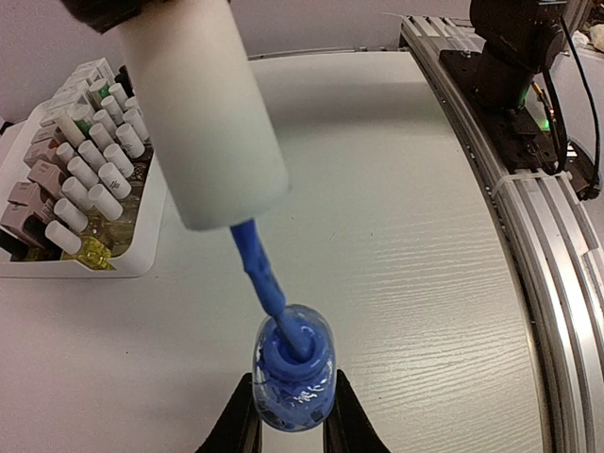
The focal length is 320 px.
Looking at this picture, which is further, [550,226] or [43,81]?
[43,81]

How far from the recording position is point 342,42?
42.2 centimetres

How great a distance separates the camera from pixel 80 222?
227mm

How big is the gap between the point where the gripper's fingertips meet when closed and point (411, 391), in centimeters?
13.8

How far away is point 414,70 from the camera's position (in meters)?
0.361

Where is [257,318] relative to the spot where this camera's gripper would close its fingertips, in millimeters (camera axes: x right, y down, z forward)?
(-26, 18, 131)

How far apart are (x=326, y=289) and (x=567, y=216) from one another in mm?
238

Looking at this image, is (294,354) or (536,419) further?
(536,419)

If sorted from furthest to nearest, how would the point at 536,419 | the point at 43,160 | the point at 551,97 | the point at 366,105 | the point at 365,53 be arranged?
1. the point at 365,53
2. the point at 366,105
3. the point at 43,160
4. the point at 551,97
5. the point at 536,419

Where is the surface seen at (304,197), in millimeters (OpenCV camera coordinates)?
(10, -20, 273)

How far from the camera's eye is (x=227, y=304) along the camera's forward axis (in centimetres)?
23.1

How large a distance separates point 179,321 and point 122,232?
0.295 feet

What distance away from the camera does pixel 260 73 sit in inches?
14.87

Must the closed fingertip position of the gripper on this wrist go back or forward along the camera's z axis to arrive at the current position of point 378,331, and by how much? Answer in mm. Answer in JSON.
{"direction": "forward", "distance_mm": 118}

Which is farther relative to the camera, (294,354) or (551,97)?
(551,97)

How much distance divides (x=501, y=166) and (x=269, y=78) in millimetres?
281

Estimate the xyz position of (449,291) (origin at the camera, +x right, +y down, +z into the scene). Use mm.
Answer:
(118, 53, 220)

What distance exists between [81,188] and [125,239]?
0.058m

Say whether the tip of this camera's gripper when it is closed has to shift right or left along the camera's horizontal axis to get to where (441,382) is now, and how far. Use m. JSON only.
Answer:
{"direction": "right", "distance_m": 0.102}

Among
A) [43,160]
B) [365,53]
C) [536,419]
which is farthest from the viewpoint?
[365,53]

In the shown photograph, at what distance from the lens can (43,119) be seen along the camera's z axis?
0.881 ft

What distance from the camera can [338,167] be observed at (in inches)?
11.31

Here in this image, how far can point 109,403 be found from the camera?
19.5 centimetres

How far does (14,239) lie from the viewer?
8.51 inches

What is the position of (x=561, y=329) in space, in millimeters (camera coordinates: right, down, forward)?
(208, 85, 179)

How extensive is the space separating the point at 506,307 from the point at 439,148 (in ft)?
0.535

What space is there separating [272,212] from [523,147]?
256mm
